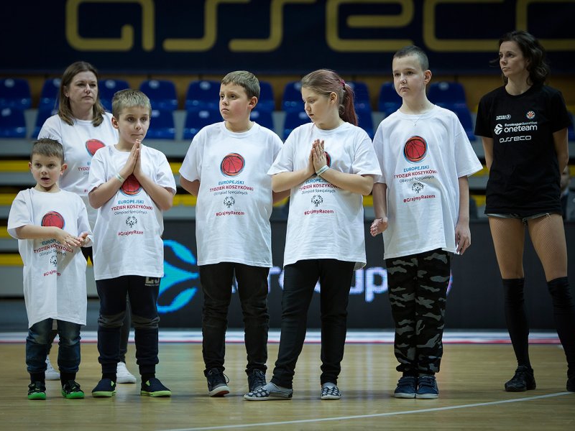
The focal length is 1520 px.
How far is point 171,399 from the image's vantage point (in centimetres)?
699

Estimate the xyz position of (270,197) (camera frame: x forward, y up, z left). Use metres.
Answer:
(7.50, 0.09, 0.08)

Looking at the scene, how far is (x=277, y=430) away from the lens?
5.50 metres

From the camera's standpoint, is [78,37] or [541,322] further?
[78,37]

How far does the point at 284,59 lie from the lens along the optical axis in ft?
68.0

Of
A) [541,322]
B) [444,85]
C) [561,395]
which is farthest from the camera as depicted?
[444,85]

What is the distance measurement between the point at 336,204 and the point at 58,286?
1.37m

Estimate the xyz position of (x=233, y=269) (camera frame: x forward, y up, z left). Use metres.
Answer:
(7.35, -0.26, 0.26)

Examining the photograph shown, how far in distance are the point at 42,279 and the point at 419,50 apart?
2131 mm

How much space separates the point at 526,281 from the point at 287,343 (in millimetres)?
6683

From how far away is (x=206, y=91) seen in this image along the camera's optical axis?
67.7ft

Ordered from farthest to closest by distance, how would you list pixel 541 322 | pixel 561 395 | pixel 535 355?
pixel 541 322
pixel 535 355
pixel 561 395

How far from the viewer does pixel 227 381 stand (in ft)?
24.3

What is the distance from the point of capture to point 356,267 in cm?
723

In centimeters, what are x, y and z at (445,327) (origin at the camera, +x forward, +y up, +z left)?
(1366, -101, -143)

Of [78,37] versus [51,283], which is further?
[78,37]

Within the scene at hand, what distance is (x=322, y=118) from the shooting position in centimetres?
726

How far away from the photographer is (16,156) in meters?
19.4

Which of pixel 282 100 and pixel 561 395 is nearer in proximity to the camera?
pixel 561 395

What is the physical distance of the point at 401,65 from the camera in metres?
7.29

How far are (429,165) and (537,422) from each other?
1806 millimetres

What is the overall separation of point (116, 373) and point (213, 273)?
1031 millimetres

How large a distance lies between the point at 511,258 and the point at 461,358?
8.39 feet
